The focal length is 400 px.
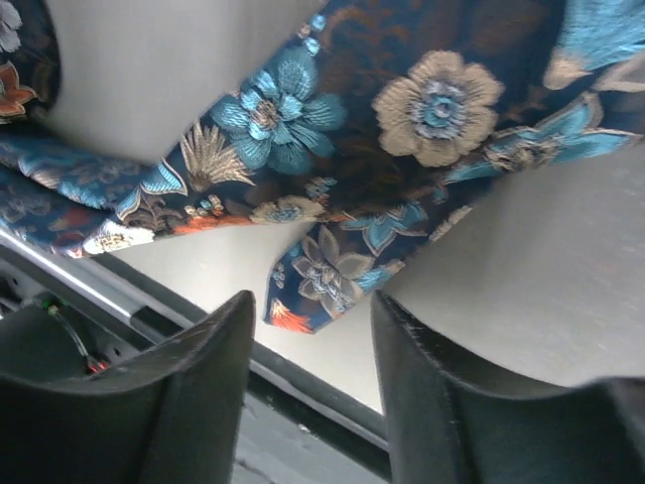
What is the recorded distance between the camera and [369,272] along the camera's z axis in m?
0.142

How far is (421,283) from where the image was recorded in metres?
0.143

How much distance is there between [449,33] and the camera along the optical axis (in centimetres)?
7.5

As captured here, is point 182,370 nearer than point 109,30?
Yes

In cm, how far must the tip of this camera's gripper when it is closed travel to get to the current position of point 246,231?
4.6

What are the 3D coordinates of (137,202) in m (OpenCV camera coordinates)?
(-0.052, -0.012, 0.111)

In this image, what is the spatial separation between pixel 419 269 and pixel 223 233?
3.52 inches

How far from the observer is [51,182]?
0.171 meters

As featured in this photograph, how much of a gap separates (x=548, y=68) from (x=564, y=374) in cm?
10.3

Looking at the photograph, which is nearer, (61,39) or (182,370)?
(182,370)

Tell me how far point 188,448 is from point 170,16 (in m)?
0.146

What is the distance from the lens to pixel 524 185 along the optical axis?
0.114 m

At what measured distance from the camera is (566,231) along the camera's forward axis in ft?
0.373

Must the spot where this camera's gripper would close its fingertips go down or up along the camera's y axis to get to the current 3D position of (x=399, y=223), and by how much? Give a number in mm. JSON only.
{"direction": "up", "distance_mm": 27}

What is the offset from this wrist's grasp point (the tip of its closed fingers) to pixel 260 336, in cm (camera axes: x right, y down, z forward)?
(-2.7, 2.5, 4.7)

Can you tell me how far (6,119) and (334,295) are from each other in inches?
6.77

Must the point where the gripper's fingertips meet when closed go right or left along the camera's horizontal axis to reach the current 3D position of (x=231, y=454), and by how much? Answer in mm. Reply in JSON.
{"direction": "left", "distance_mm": 22}

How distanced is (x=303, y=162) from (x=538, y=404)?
0.237ft

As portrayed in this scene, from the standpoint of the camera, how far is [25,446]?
0.038 m

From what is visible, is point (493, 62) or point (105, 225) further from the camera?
point (105, 225)

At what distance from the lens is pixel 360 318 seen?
0.162 m

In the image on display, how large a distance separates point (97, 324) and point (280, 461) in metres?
0.145

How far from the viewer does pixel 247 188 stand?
106 millimetres

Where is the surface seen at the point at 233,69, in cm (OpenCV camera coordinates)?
(-3.2, -6.4, 14.2)

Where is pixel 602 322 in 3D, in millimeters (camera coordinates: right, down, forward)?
(86, 24, 119)

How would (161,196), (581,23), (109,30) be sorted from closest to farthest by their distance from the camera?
(581,23) < (161,196) < (109,30)

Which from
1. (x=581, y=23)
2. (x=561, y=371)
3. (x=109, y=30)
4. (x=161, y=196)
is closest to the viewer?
(x=581, y=23)
